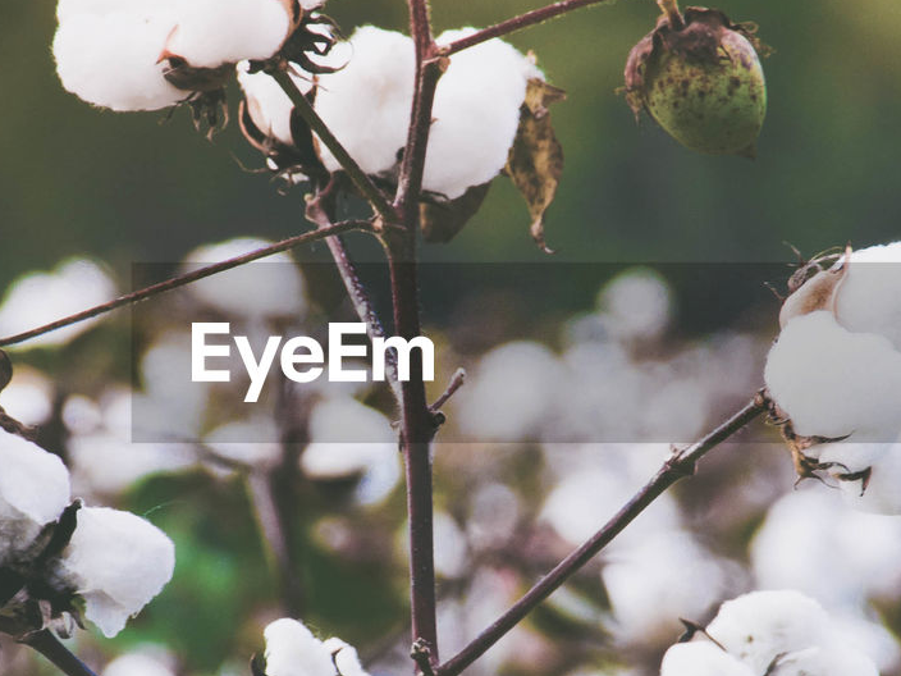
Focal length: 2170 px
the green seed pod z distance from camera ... 0.61 metres.
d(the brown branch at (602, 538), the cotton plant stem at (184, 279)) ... 0.13 metres.
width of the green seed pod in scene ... 0.04 metres.
